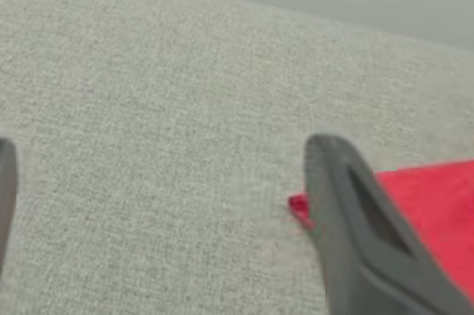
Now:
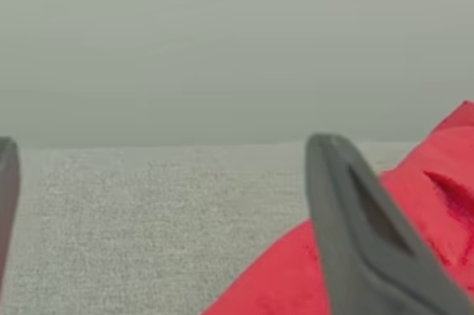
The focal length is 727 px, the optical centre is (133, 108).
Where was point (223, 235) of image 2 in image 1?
[453, 125]
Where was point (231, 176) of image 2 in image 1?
[461, 72]
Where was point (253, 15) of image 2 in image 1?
out of view
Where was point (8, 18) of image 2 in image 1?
out of view
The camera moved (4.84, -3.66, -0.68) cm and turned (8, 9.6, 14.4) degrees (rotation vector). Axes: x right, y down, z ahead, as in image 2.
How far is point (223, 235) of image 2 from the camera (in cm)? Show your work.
Same point in image 1: (453, 125)
Lens distortion: small
Without the rotation = (453, 125) rotated by (-8, -9.6, -14.4) degrees = (326, 161)
Disparity in x = 326 − 223 = 103 px
Pixels from centre = 326 − 133 = 193 px
Depth = (focal length × move right − pixels from centre × move ahead) / disparity = (727 × 4.84 − 193 × (-0.68)) / 103 = (3518.68 − (-131.24)) / 103 = 3649.92 / 103 = 35.4 cm
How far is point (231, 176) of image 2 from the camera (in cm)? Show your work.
Same point in image 1: (461, 72)
Lens distortion: small
Without the rotation = (461, 72) rotated by (-8, -9.6, -14.4) degrees = (318, 111)
Disparity in x = 318 − 231 = 87 px
Pixels from centre = 318 − 133 = 185 px
Depth = (focal length × move right − pixels from centre × move ahead) / disparity = (727 × 4.84 − 185 × (-0.68)) / 87 = (3518.68 − (-125.8)) / 87 = 3644.48 / 87 = 41.9 cm
